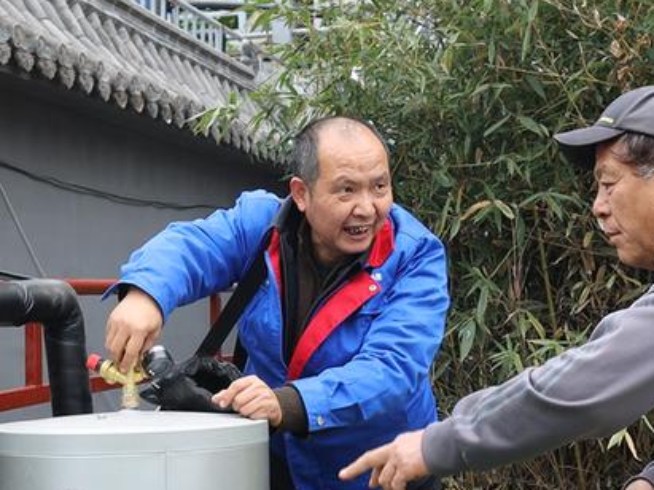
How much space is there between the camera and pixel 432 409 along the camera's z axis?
296 cm

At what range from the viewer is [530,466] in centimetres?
446

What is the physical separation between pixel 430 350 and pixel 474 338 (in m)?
1.72

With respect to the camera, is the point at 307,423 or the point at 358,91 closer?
the point at 307,423

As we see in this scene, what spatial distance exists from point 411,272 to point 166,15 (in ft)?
16.6

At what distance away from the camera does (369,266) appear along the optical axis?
2.68 meters

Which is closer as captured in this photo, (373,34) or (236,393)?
(236,393)

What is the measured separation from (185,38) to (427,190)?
3.16m

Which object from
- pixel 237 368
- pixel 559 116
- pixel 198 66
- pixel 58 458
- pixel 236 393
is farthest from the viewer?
pixel 198 66

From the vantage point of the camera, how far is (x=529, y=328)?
435 cm

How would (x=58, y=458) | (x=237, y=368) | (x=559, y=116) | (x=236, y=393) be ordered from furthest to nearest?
(x=559, y=116)
(x=237, y=368)
(x=236, y=393)
(x=58, y=458)

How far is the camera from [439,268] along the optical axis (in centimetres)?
280

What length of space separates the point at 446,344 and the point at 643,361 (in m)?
2.70

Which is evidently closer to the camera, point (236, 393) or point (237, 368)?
point (236, 393)

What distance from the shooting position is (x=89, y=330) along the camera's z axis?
229 inches

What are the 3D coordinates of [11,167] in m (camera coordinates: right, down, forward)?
(-1.49, -0.36, 5.20)

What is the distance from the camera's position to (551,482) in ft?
14.7

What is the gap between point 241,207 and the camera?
2863 mm

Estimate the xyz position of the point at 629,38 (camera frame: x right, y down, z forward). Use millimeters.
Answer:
(1151, -785, 4074)

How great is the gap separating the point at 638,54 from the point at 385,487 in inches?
101

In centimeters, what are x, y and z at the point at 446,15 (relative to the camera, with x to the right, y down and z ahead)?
(48, -92, 430)

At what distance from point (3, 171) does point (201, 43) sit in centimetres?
253

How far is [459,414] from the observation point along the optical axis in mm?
1990
